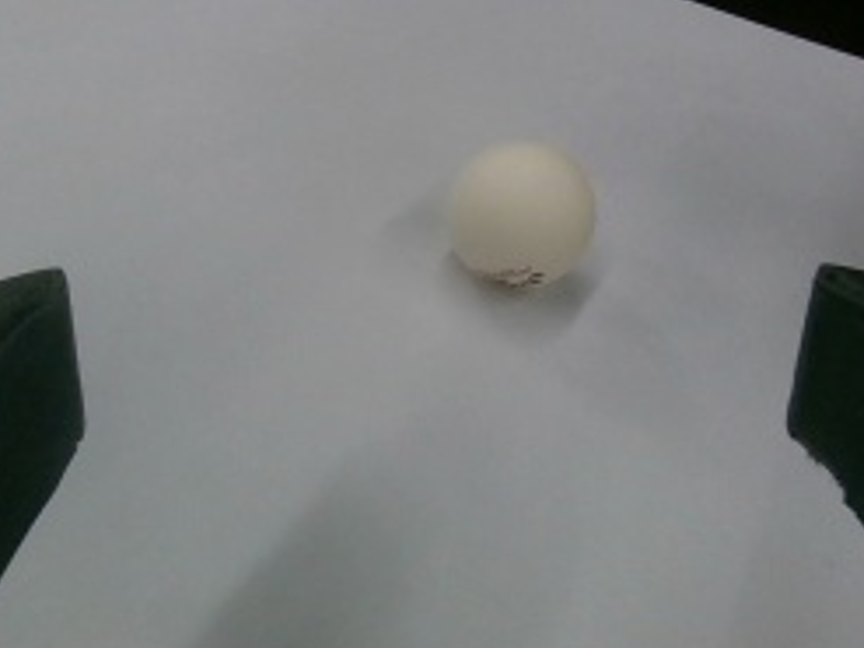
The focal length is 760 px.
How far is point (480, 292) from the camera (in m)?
0.215
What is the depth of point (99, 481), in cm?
15.8
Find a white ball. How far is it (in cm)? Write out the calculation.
Pixel: (522, 194)
Edge pixels: (449, 215), (592, 215)
Span in the image = 592 − 449 = 143 px
Physical span ≈ 3.8 cm
Distance from the camera = focal length × physical span ÷ span in the image = 760 × 3.8 ÷ 143 = 20.2 cm
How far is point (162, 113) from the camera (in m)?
0.264
